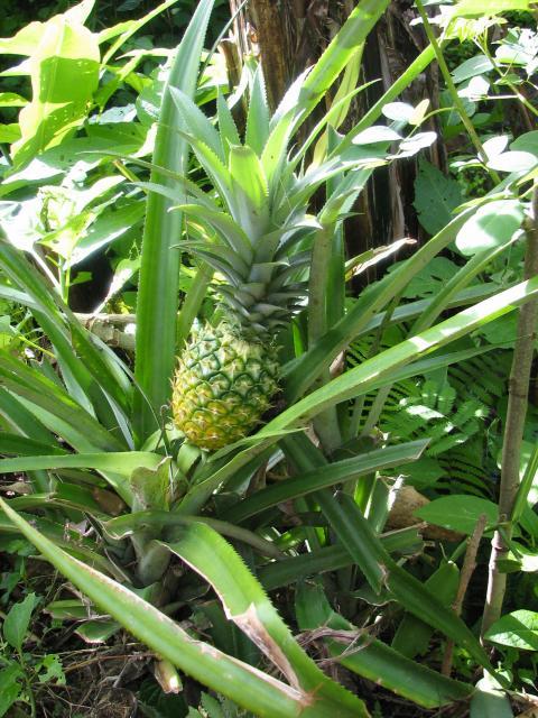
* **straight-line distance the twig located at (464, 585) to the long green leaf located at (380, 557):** 0.116 metres.
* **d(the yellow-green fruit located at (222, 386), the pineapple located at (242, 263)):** 0.134 metres.
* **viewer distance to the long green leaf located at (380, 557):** 1.128 metres.
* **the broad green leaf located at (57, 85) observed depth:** 1.552 metres.
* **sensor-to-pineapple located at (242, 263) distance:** 1.126 metres.
